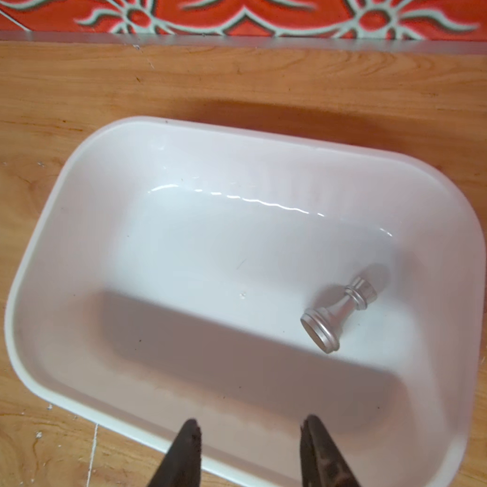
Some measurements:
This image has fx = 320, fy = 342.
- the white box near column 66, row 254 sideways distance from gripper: Left by 0.129 meters.
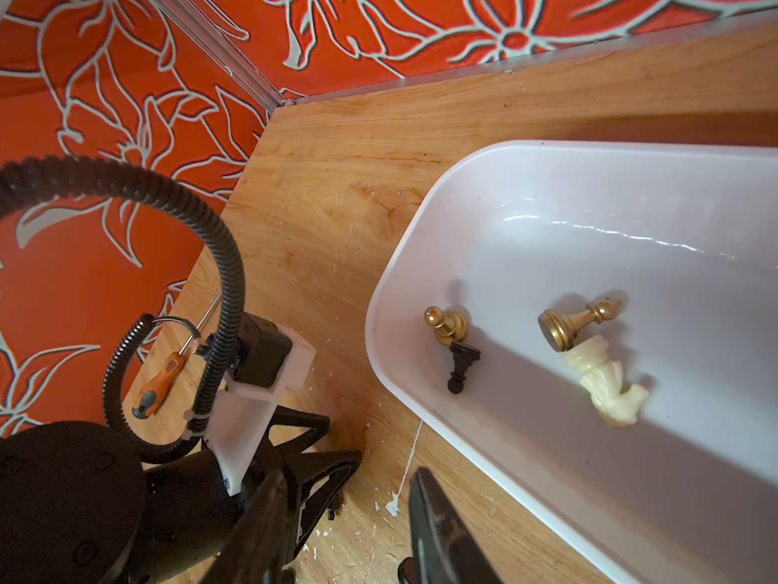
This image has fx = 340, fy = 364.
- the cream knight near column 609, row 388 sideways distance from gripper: Right by 0.136 meters.
